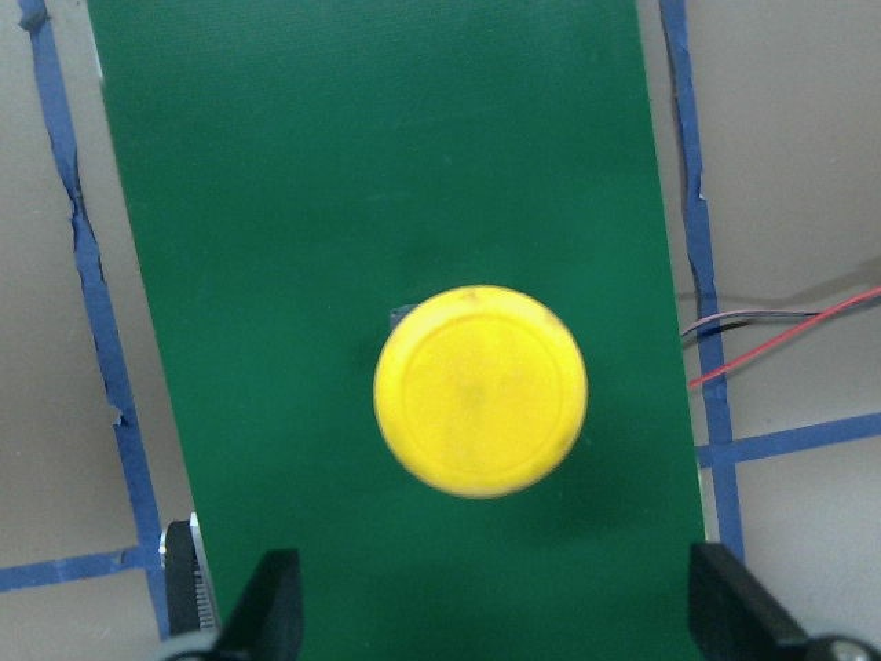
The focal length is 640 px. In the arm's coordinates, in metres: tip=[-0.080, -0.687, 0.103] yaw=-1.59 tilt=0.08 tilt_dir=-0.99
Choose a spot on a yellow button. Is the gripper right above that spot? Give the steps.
Yellow button: at (479, 389)
Going straight down, the gripper lands at: (476, 514)
Offset right in the image: about -0.003 m
Offset up in the image: about 0.045 m
Image right, in the arm's axes = (cos(yaw), sin(yaw)) = (cos(-1.59), sin(-1.59)) = (-0.019, -1.000)
Image up, in the arm's axes = (-sin(yaw), cos(yaw)) = (1.000, -0.019)
Move = offset right * image right + offset up * image up = -0.003 * (-0.019, -1.000) + 0.045 * (1.000, -0.019) = (0.045, 0.002) m
Goal = tip + move = (-0.080, -0.687) + (0.045, 0.002) = (-0.035, -0.685) m
Distance to move = sqrt(0.045^2 + 0.002^2) = 0.045 m
Lined up (within 0.02 m)? 0.045 >= 0.02, so no
